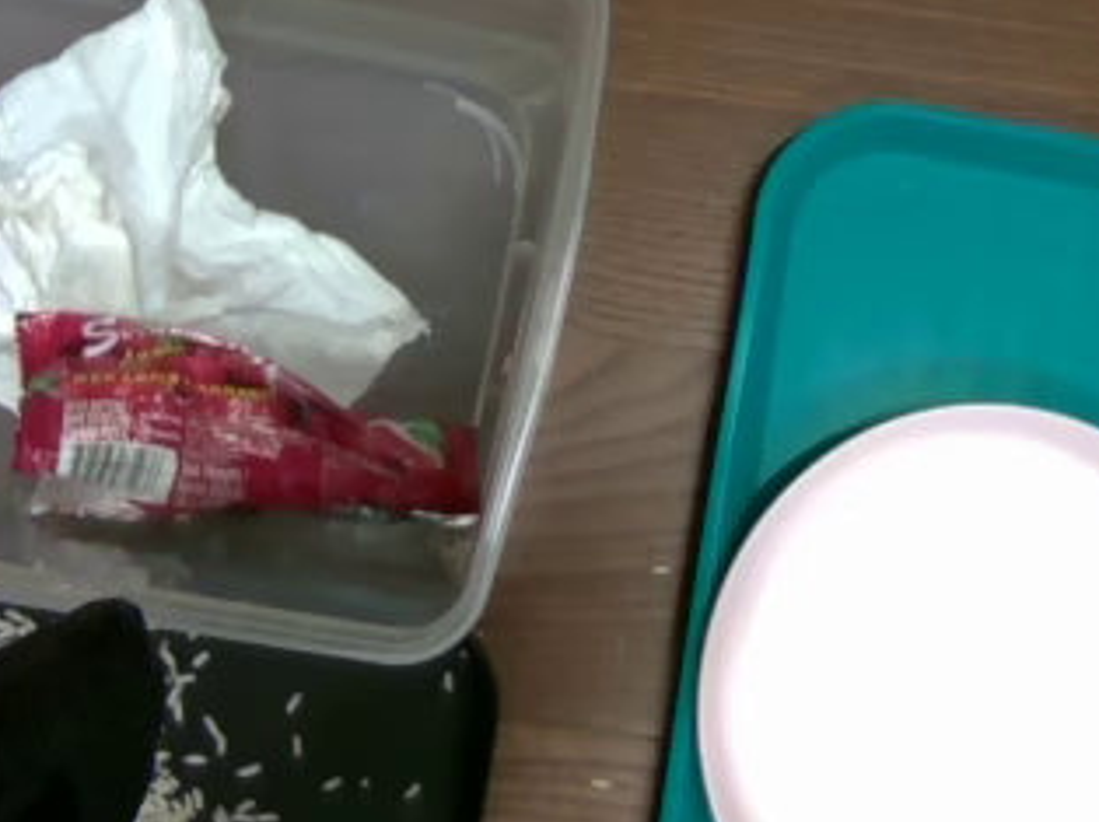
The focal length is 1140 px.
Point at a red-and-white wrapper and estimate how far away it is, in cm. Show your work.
Pixel: (169, 428)
Edge pixels: (20, 413), (454, 425)
Size in the image = sqrt((454 - 20)^2 + (425 - 413)^2) = 434 px
Real size ≈ 12.2 cm
Depth = focal length * real size / size in the image = 1140 * 12.2 / 434 = 32.0 cm
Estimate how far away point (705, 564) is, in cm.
36.1
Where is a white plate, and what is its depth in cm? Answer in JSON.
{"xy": [988, 613], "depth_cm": 37.2}
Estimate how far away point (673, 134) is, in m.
0.395
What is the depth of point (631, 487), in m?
0.372
